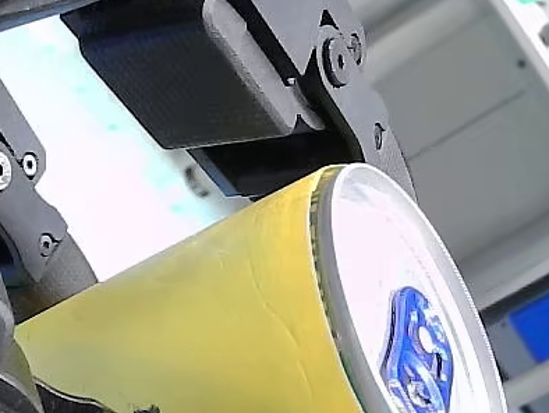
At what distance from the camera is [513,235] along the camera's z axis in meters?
2.560

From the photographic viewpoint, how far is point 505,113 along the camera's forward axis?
2.422 meters

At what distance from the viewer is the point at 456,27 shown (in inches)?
60.86

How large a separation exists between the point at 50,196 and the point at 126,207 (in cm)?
6.0

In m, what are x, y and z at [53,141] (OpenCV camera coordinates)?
(-0.107, -0.032, 0.450)

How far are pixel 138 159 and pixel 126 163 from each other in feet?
0.049

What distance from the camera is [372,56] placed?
159.2 cm

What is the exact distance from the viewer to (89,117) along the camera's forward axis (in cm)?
49.0

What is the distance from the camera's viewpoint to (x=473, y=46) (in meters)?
2.365

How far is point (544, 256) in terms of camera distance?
2.563 m

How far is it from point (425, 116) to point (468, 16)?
3.111 ft

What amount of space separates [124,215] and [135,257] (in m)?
0.026

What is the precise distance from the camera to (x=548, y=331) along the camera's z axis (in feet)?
8.698

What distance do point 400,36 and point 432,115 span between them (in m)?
0.917

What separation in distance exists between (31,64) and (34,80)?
0.48 inches

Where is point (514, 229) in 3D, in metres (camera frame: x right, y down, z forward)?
(0.667, 0.059, 2.552)

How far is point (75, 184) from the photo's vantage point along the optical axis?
44.5 cm

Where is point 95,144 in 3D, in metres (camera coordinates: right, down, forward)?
(-0.092, -0.033, 0.481)

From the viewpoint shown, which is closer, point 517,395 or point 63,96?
point 63,96
